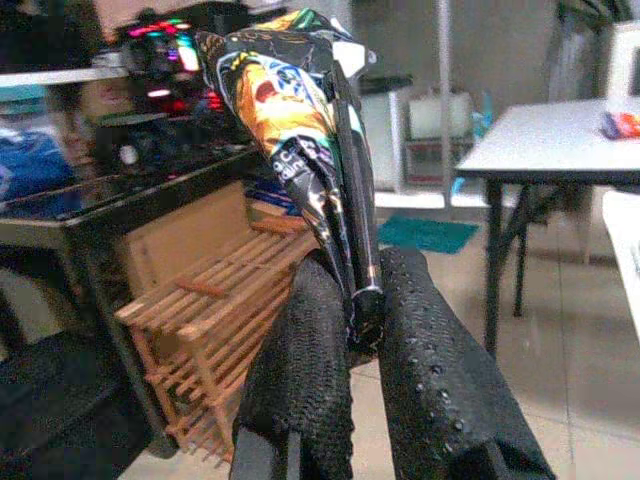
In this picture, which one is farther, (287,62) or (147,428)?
(147,428)

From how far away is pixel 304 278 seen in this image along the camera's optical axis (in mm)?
89

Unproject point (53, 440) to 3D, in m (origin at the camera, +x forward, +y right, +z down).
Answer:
(0.856, -0.576, 0.431)

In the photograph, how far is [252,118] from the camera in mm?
117

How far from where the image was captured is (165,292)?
94.8cm

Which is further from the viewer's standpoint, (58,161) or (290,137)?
(58,161)

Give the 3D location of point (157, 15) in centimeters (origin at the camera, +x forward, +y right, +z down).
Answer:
(120.8, -50.0, -67.2)

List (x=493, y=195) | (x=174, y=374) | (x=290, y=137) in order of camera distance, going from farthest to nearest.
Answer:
(x=174, y=374) > (x=493, y=195) > (x=290, y=137)

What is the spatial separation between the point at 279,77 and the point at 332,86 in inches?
0.64

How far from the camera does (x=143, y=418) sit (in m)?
1.000

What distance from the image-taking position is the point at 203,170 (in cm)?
110.9

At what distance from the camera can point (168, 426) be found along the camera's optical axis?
1006 millimetres

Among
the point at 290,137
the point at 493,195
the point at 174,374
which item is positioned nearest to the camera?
the point at 290,137

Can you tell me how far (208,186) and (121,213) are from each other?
279mm

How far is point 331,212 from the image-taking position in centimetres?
10.0

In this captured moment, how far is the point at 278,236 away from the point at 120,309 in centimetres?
44.4

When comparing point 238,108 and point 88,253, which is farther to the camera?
point 88,253

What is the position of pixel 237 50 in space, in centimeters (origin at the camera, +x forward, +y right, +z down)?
(12.9, -2.8, -6.0)

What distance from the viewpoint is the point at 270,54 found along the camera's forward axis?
0.414 feet

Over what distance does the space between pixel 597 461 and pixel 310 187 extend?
1.126 metres

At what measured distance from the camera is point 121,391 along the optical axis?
38.33 inches

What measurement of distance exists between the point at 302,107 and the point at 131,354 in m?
0.966

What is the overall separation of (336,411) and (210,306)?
0.877 meters
